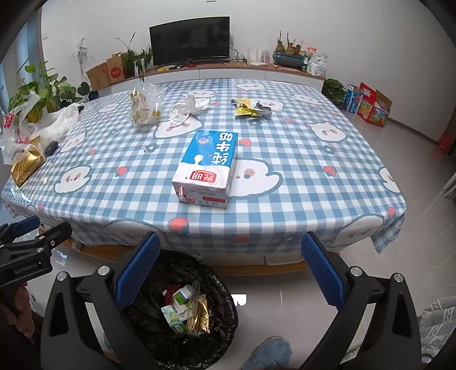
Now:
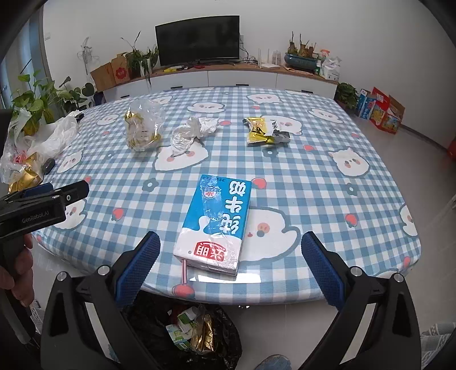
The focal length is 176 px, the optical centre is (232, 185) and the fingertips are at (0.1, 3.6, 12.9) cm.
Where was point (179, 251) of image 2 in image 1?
[177, 178]
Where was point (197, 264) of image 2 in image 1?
[192, 193]
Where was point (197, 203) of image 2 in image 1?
[194, 147]
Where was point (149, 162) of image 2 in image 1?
[150, 133]
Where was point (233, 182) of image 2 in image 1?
[223, 133]
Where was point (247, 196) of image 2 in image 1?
[234, 142]
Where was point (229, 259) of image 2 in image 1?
[220, 181]
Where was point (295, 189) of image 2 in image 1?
[277, 147]
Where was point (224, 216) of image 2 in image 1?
[215, 154]
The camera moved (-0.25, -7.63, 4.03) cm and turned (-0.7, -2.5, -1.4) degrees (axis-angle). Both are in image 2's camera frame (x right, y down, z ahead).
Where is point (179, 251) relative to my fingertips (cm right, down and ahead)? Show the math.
Same point in image 1: (177, 178)
Lens distortion: too large to triangulate
Estimated depth ~ 15.7 cm
Right of the camera ~ -5.1 cm
Down from the camera ~ 6.5 cm
Offset = (right, down, depth) - fingertips = (-5.1, 6.5, 15.7) - (0.1, 3.6, 12.9) = (-5.2, 2.9, 2.8) cm
Between the fingers? no
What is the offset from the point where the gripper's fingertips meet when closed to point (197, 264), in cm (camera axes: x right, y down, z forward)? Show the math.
Same point in image 1: (192, 193)
Lens distortion: too large to triangulate
Estimated depth ~ 16.2 cm
Right of the camera ~ -3.5 cm
Down from the camera ~ 7.9 cm
Offset = (right, down, depth) - fingertips = (-3.5, 7.9, 16.2) - (0.1, 3.6, 12.9) = (-3.6, 4.3, 3.3) cm
Between the fingers? no
